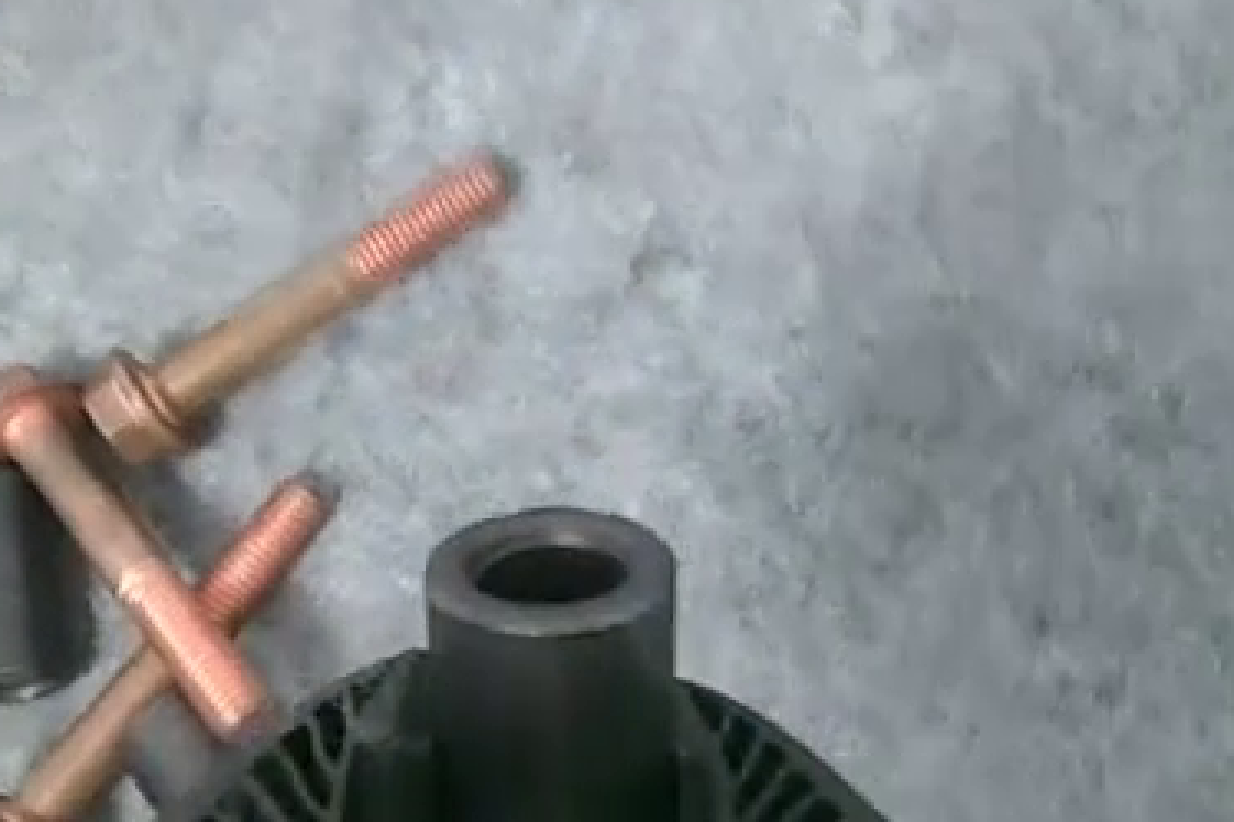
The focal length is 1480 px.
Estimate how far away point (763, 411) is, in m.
0.232
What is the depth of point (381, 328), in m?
0.246
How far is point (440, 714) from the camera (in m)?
0.120
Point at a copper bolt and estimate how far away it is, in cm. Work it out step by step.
Location: (143, 407)
Endpoints: (100, 428), (504, 204)
Size in pixels = sqrt((504 - 100)^2 + (428 - 204)^2) = 462 px
Actual size ≈ 7.3 cm
Distance from the camera = focal length * actual size / size in pixels = 1480 * 7.3 / 462 = 23.4 cm
